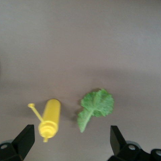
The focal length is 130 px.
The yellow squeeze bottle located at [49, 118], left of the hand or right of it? left
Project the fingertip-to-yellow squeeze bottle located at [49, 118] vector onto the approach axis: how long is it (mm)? 173
